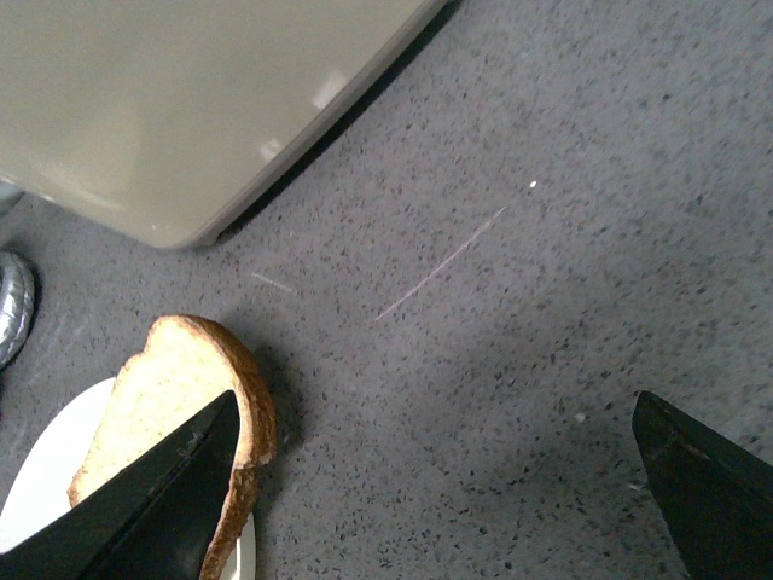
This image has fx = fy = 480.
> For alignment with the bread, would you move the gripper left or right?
That's left.
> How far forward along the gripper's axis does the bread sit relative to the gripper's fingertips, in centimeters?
Around 9.2 centimetres to go.
